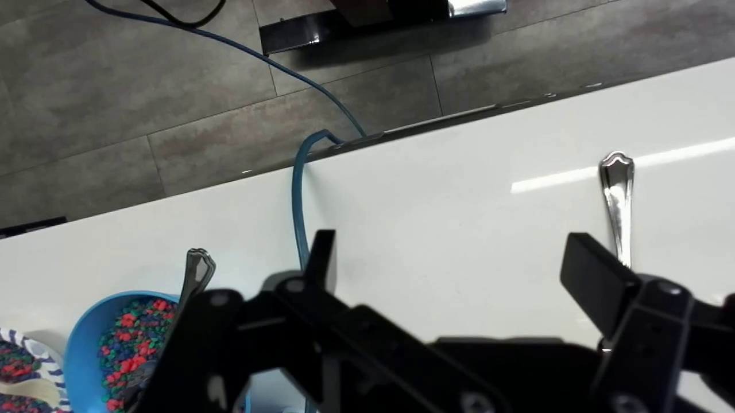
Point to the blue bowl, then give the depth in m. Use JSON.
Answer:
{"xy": [81, 361], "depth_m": 0.381}

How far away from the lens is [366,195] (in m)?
0.365

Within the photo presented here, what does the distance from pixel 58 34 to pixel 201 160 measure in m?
0.618

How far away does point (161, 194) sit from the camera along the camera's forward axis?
136.6 cm

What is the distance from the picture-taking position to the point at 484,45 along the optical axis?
3.666 feet

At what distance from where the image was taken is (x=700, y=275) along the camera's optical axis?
1.071 feet

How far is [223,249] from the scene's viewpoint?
0.398 metres

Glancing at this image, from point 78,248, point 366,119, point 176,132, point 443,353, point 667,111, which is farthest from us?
point 176,132

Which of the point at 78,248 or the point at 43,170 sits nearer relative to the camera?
the point at 78,248

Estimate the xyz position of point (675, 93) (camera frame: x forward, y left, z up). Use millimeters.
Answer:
(310, -224, 84)

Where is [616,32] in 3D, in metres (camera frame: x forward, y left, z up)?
(1.059, -0.617, 0.441)

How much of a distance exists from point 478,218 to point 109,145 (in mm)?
1404

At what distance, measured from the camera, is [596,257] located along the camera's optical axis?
0.447ft

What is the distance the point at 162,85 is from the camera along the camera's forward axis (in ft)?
4.276

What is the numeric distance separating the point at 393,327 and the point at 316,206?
290 mm

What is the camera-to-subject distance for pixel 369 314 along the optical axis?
9.5cm

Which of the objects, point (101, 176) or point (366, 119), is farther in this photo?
point (101, 176)

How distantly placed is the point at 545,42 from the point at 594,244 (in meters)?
1.112
